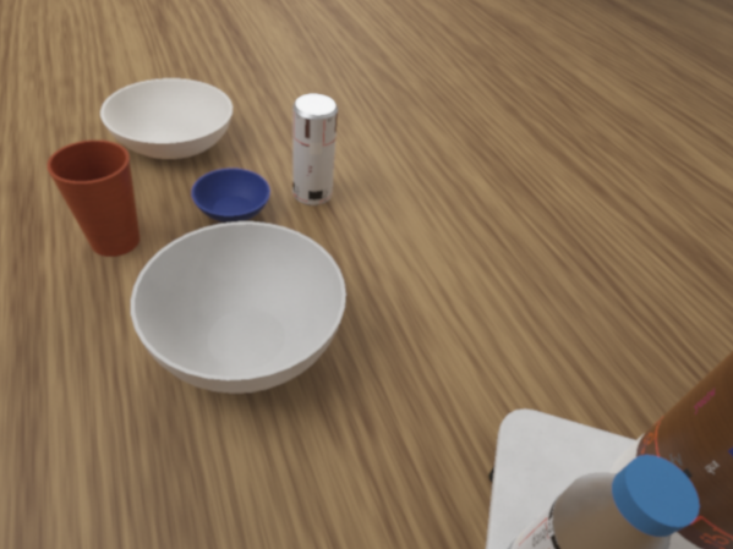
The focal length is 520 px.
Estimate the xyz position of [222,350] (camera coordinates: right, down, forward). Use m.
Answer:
(-0.145, 0.076, 0.514)

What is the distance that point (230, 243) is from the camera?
54.8 cm

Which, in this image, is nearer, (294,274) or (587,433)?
(587,433)

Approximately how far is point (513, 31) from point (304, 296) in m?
0.959

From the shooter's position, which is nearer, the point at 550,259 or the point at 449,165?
the point at 550,259

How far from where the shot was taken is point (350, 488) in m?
0.438

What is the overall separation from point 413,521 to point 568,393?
0.214 meters

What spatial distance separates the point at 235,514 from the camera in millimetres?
413

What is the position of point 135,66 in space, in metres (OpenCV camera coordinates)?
(-0.404, -0.363, 0.901)

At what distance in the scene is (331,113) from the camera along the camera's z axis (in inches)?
23.72

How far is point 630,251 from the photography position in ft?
2.283

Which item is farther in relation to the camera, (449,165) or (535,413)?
(449,165)

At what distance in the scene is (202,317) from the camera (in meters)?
0.535

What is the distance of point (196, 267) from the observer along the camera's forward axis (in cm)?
53.7

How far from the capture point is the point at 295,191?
0.683 meters

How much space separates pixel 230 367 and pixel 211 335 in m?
0.045

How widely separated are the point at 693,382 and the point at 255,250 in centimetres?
49.0
